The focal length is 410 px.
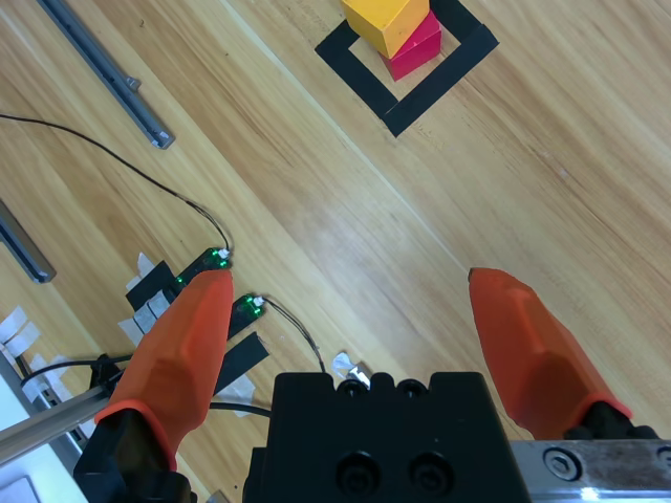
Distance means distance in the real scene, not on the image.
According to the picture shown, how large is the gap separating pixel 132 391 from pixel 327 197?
0.272 m

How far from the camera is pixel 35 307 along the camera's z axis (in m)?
0.420

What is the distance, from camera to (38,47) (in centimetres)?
39.8

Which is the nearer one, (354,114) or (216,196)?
(354,114)

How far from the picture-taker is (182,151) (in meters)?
0.371

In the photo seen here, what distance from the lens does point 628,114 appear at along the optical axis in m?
0.291

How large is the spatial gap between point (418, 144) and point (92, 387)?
1.224 feet

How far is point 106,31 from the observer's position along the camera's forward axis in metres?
0.381

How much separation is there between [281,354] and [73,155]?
281mm

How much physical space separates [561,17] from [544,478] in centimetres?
33.8

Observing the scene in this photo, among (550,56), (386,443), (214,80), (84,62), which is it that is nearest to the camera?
(386,443)

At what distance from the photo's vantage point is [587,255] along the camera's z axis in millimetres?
304

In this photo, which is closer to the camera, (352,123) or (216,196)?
(352,123)

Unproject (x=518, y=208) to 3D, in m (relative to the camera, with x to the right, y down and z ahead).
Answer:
(0.140, -0.040, 0.312)

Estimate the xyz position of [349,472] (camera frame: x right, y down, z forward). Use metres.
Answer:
(0.002, 0.035, 0.067)

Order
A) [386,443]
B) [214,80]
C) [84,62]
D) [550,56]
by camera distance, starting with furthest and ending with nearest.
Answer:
[84,62]
[214,80]
[550,56]
[386,443]

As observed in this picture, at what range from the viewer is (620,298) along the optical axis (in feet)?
0.987

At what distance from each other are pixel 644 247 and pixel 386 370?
0.213m

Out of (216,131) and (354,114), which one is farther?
(216,131)

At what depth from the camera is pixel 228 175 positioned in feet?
1.192

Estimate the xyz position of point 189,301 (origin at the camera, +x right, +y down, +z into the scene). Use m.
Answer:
(-0.042, 0.012, 0.117)

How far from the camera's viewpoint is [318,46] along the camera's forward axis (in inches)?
13.31

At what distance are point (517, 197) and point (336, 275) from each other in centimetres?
15.5
